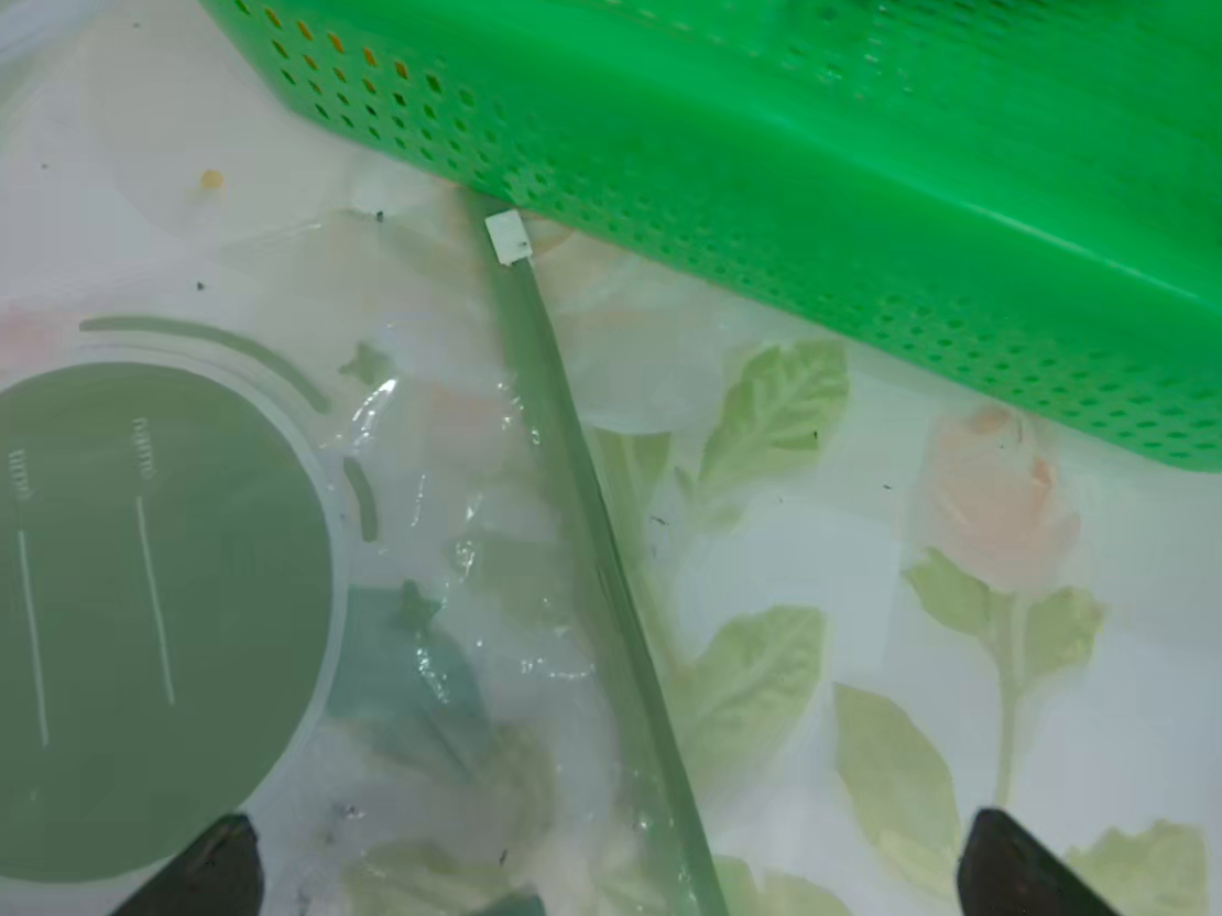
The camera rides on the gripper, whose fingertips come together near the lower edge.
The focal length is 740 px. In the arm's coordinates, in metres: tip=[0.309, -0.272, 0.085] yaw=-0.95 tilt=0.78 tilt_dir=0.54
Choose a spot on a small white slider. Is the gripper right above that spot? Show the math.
Small white slider: pixel (504, 238)
Spot straight below the gripper: (592, 782)
Error right in the image ≈ -0.027 m
Error up in the image ≈ 0.135 m
Image right, in the arm's axes = (cos(yaw), sin(yaw)) = (cos(-0.95), sin(-0.95)) = (0.582, -0.813)
Image up, in the arm's axes = (-sin(yaw), cos(yaw)) = (0.813, 0.582)
Move = error right × image right + error up × image up = -0.027 × (0.582, -0.813) + 0.135 × (0.813, 0.582) = (0.094, 0.101) m
Goal = tip + move = (0.309, -0.272) + (0.094, 0.101) = (0.403, -0.171) m
Distance to move = √(0.094² + 0.101²) = 0.138 m
Lined up (within 0.02 m)? 0.138 ≥ 0.02, so no
